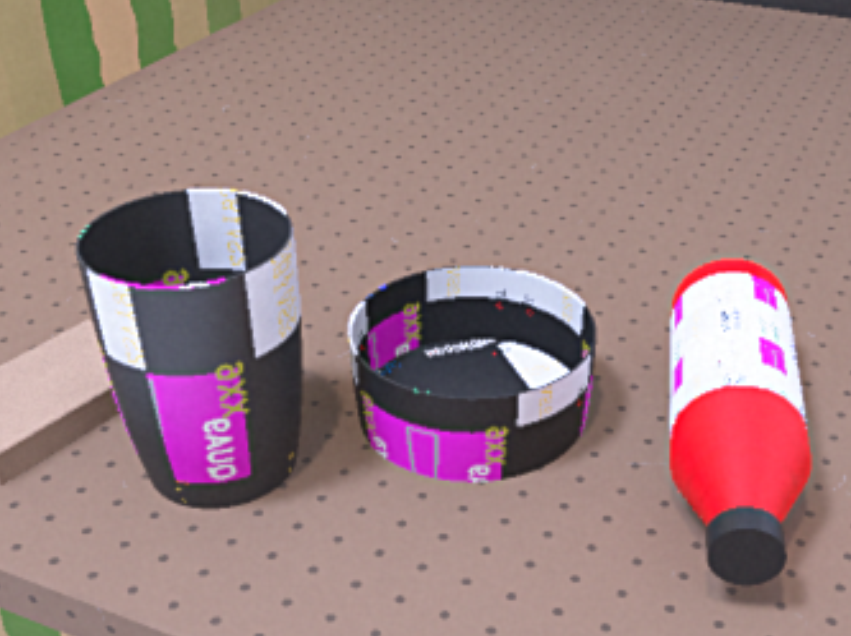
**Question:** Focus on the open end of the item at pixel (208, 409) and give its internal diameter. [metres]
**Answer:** 0.082

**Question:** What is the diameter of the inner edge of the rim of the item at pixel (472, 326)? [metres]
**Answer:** 0.113

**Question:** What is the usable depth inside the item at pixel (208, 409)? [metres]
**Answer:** 0.111

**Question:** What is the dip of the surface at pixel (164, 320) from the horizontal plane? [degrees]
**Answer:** 90

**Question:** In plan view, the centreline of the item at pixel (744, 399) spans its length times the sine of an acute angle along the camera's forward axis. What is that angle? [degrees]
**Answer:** 79

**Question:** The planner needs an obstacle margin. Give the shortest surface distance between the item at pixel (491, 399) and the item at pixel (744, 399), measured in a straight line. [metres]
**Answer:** 0.036

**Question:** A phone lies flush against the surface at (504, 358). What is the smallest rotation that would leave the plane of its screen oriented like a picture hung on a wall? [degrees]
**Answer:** 90

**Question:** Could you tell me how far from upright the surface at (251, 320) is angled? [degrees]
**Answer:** 1

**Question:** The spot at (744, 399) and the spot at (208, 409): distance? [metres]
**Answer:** 0.218

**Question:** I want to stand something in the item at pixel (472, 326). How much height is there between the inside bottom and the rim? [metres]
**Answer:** 0.043

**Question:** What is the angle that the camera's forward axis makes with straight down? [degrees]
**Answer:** 58

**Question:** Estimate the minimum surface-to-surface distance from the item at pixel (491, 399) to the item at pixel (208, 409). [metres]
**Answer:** 0.023

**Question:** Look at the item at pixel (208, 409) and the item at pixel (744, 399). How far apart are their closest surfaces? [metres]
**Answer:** 0.162

